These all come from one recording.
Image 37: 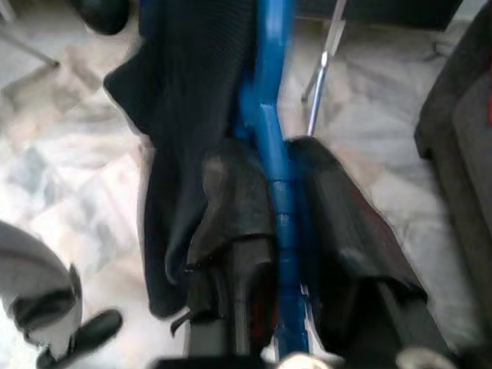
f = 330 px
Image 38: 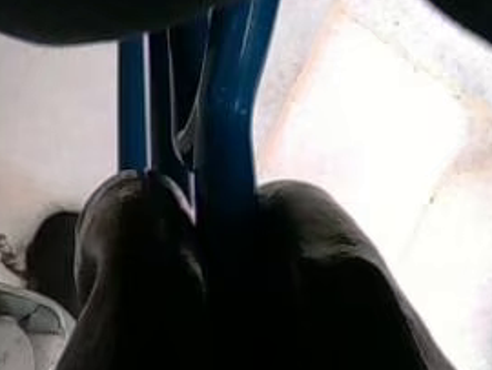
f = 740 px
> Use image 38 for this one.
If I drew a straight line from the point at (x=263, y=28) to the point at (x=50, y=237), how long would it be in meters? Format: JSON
{"answer_m": 0.544}
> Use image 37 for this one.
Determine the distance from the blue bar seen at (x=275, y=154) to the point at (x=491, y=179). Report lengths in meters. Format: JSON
{"answer_m": 0.877}
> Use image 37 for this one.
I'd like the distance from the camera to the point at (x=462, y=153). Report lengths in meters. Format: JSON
{"answer_m": 0.826}
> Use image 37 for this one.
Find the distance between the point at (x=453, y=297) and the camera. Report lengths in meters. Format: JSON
{"answer_m": 0.834}
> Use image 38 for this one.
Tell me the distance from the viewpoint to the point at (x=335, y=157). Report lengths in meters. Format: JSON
{"answer_m": 0.647}
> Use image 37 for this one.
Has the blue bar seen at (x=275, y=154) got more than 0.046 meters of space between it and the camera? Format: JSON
{"answer": true}
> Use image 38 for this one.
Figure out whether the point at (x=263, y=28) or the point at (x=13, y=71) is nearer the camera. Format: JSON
{"answer": "point at (x=263, y=28)"}
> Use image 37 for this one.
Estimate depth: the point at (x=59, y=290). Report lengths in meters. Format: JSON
{"answer_m": 0.406}
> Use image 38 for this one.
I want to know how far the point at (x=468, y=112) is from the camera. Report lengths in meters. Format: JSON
{"answer_m": 0.662}
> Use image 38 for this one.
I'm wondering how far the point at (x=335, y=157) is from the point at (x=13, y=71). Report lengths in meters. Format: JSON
{"answer_m": 0.281}
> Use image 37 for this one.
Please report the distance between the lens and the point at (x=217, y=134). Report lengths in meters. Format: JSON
{"answer_m": 0.108}
